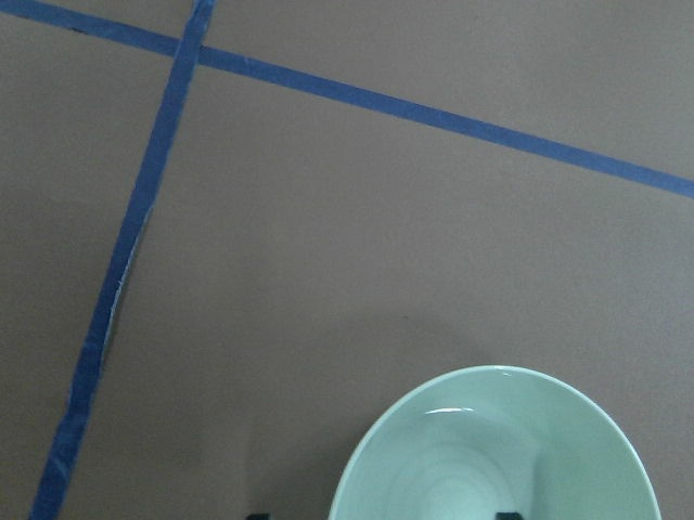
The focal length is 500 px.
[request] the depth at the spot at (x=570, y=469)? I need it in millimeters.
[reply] 212
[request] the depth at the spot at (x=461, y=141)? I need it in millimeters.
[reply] 250
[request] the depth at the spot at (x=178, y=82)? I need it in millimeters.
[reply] 227
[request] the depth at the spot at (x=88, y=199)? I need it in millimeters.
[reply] 207
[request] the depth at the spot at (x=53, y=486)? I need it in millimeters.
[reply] 182
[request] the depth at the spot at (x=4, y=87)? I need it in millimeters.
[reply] 211
